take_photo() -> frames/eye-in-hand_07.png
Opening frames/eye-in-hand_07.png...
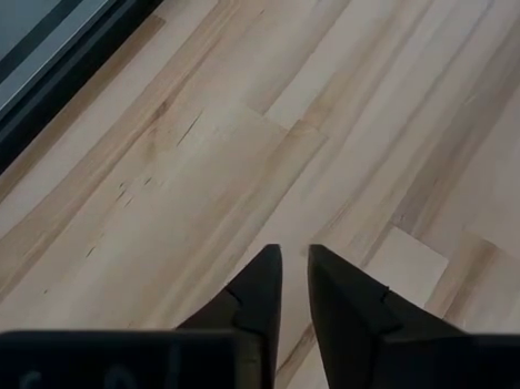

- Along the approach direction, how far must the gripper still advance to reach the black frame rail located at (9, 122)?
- ~159 mm
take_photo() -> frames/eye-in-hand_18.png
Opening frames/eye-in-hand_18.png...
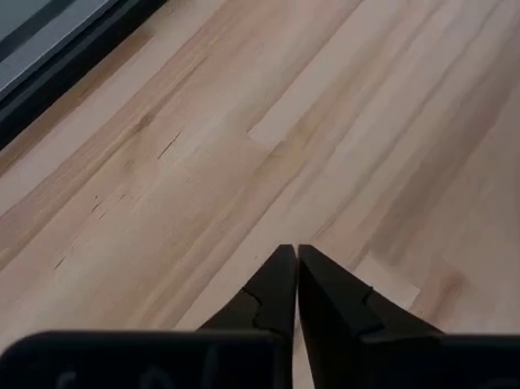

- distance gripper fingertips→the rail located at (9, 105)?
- ~246 mm
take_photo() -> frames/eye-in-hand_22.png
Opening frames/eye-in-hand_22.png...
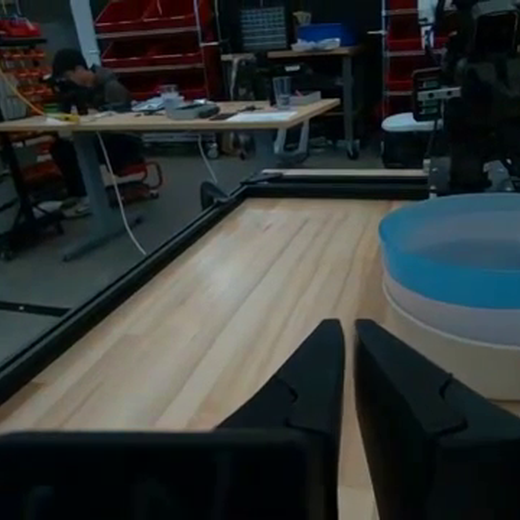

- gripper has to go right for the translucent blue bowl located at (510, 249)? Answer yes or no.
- Yes
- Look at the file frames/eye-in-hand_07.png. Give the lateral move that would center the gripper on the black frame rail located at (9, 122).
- 193 mm to the left
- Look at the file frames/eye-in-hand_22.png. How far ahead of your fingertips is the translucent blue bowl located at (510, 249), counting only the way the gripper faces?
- ~280 mm
